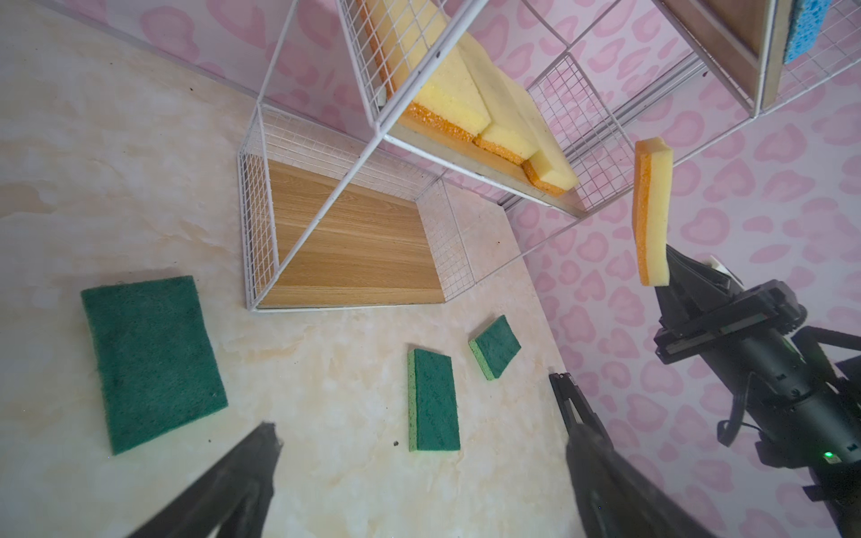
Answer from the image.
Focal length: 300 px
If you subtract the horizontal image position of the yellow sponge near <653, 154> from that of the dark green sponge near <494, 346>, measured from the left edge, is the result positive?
no
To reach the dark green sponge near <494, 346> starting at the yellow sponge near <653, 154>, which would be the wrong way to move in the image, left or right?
right
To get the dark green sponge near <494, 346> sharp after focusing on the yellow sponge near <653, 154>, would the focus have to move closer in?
no
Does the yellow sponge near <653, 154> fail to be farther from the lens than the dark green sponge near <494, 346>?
yes
